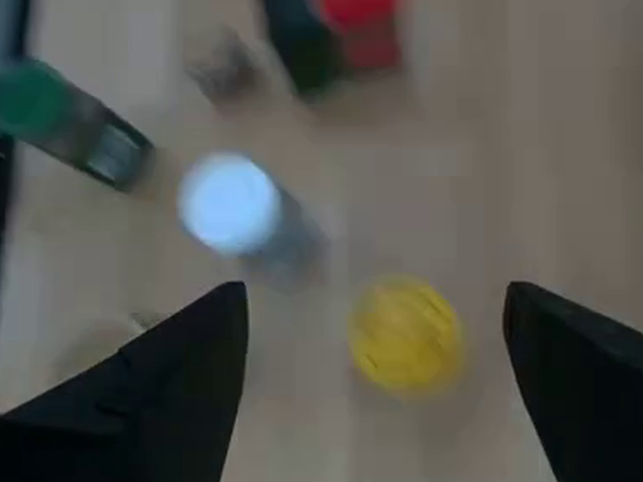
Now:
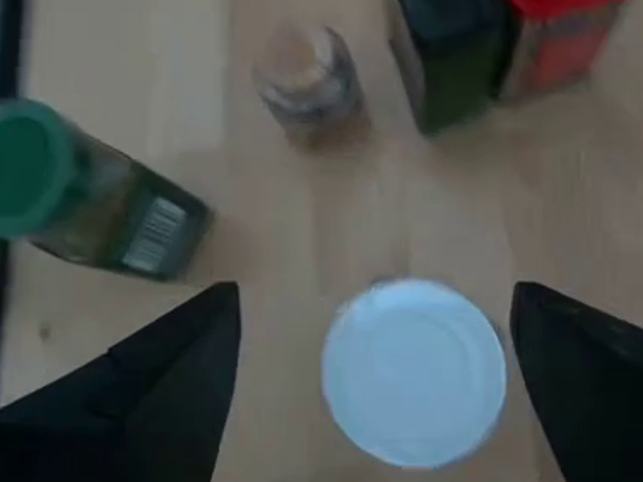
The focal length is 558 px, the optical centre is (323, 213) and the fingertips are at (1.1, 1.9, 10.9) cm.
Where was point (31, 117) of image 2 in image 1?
[39, 69]
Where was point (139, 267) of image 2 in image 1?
[102, 173]
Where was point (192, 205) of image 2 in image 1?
[138, 139]
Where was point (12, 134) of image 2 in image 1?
[27, 78]
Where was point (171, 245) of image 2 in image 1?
[124, 163]
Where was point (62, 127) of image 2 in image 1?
[57, 77]
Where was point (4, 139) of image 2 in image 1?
[24, 81]
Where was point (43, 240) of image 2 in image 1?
[42, 143]
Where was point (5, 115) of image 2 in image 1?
[22, 66]
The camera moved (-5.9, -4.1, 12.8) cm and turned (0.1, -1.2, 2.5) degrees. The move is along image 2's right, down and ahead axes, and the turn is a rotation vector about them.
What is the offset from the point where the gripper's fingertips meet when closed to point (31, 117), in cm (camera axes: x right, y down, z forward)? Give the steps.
Match in image 1: (39, 69)
Lens distortion: small, but there's too little parallax to triangulate reliably
Depth ≈ 17.0 cm
Right of the camera = (x - centre x) · depth / focal length = (31 - 323) · 17.0 / 558 = -8.9 cm
Down from the camera = (y - centre y) · depth / focal length = (117 - 213) · 17.0 / 558 = -2.9 cm
Offset = (right, down, depth) - fingertips = (-8.9, -2.9, 17.0) - (1.1, 1.9, 10.9) = (-10.0, -4.8, 6.1) cm
Is that point where the fingertips would close? no
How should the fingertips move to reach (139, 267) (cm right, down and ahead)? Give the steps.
Match in image 1: (102, 173)
Lens distortion: small
Without the rotation = (102, 173) rotated by (-0.1, 1.2, -2.5) degrees = (114, 184)
Shift in y = 184 - 267 = -83 px
Pixels from centre = 184 - 213 = -29 px
Depth = (focal length · move down - pixels from centre · move ahead) / shift = (558 · (-4.1) - (-29) · 12.8) / (-83) = (-2287.8 - (-371.2)) / (-83) = -1916.6 / (-83) = 23.1 cm
Right of the camera = (x - centre x) · depth / focal length = (139 - 323) · 23.1 / 558 = -7.6 cm
Down from the camera = (y - centre y) · depth / focal length = (267 - 213) · 23.1 / 558 = 2.2 cm
Offset = (right, down, depth) - fingertips = (-7.6, 2.2, 23.1) - (1.1, 1.9, 10.9) = (-8.7, 0.3, 12.2) cm
Is that point where the fingertips would close? no
